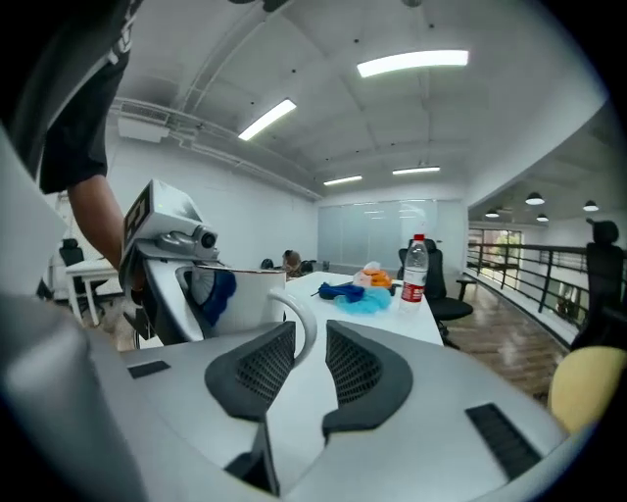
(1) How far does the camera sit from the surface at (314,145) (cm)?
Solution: Depth: 387.3 centimetres.
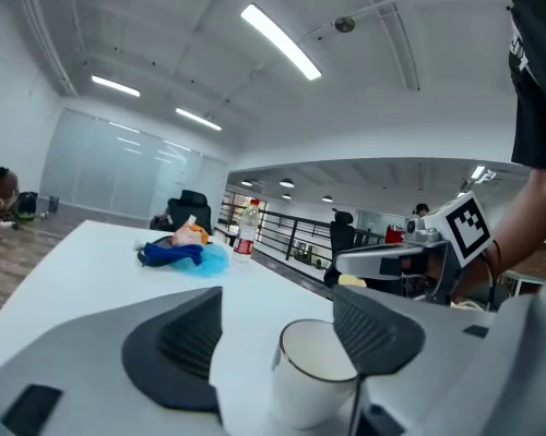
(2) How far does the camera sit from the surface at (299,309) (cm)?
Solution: Depth: 34.4 centimetres.
